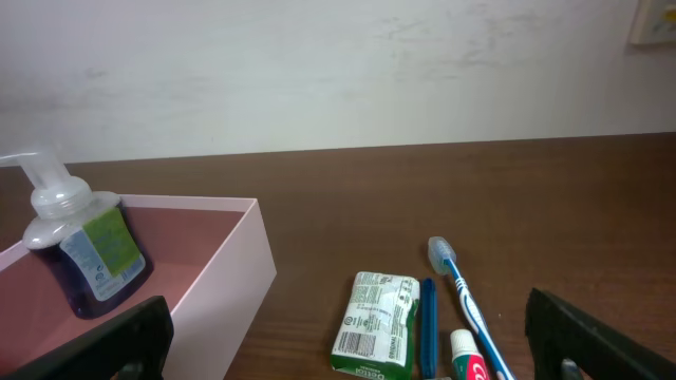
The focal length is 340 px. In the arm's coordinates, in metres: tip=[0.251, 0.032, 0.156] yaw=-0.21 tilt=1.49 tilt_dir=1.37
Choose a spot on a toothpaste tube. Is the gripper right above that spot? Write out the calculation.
Toothpaste tube: at (468, 359)
Going straight down, the gripper lands: below the picture
Offset right in the picture ≈ 0.074 m
Offset up in the picture ≈ 0.079 m
Picture right, in the arm's axes = (cos(yaw), sin(yaw)) = (cos(-0.21), sin(-0.21)) = (0.978, -0.208)
Picture up, in the arm's axes = (-sin(yaw), cos(yaw)) = (0.208, 0.978)
Move = offset right × picture right + offset up × picture up = 0.074 × (0.978, -0.208) + 0.079 × (0.208, 0.978) = (0.089, 0.062) m
Target = tip + move = (0.251, 0.032) + (0.089, 0.062) = (0.340, 0.094) m
Length of the move = √(0.089² + 0.062²) = 0.108 m
Lined up (within 0.02 m)? 0.108 ≥ 0.02, so no
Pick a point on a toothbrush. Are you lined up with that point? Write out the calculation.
Toothbrush: at (442, 254)
Going straight down, the gripper lands: below the picture
Offset right in the picture ≈ 0.085 m
Offset up in the picture ≈ 0.188 m
Picture right, in the arm's axes = (cos(yaw), sin(yaw)) = (cos(-0.21), sin(-0.21)) = (0.978, -0.208)
Picture up, in the arm's axes = (-sin(yaw), cos(yaw)) = (0.208, 0.978)
Move = offset right × picture right + offset up × picture up = 0.085 × (0.978, -0.208) + 0.188 × (0.208, 0.978) = (0.122, 0.166) m
Target = tip + move = (0.251, 0.032) + (0.122, 0.166) = (0.373, 0.198) m
Length of the move = √(0.122² + 0.166²) = 0.206 m
Lined up (within 0.02 m)? 0.206 ≥ 0.02, so no
